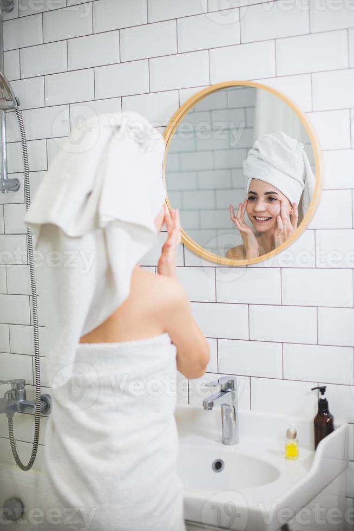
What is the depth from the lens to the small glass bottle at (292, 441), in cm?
130.2
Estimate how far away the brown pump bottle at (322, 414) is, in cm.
130.6
